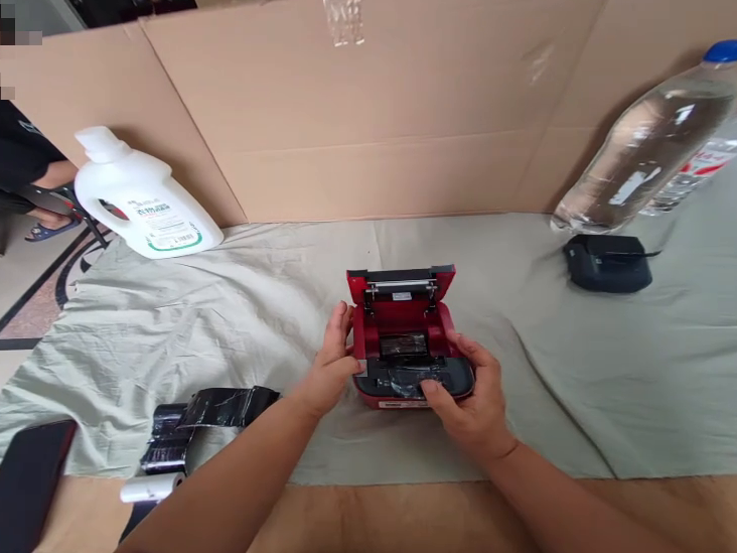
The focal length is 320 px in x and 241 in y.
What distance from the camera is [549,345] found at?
0.454 metres

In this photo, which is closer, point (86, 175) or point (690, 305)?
point (86, 175)

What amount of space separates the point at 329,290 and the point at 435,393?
29.2 cm

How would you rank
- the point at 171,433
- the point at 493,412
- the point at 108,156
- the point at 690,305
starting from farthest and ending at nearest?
the point at 690,305 → the point at 108,156 → the point at 171,433 → the point at 493,412

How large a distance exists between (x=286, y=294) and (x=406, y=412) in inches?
11.65

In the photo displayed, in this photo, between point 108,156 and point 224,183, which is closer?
point 108,156

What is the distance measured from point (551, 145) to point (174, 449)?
78.2cm

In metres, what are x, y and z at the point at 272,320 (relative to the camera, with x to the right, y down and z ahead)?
(-0.156, 0.092, 0.492)

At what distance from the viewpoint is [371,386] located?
320 millimetres

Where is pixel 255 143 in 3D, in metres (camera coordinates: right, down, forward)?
(-0.200, -0.307, 0.541)

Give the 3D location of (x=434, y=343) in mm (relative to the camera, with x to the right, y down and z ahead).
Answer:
(80, 109, 398)

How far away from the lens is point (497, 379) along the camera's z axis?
1.063 ft

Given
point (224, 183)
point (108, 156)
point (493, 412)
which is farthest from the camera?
point (224, 183)

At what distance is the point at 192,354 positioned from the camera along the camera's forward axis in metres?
0.457

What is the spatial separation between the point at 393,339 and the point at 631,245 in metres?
0.415

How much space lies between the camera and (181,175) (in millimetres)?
552

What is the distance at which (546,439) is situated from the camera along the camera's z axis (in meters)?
0.370

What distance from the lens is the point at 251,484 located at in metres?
0.274

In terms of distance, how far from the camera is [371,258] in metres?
0.588

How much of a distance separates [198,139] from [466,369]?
610mm

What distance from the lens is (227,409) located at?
0.355 meters

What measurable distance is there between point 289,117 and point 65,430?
0.689 m

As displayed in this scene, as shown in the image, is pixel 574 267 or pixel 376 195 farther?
pixel 376 195
